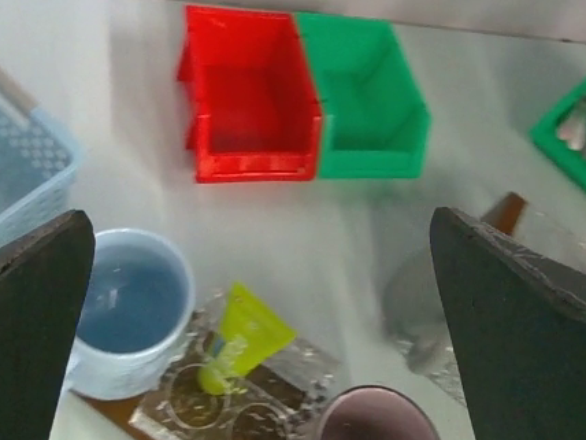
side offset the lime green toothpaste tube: 0.4 cm to the left.
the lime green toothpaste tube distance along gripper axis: 5.9 cm.
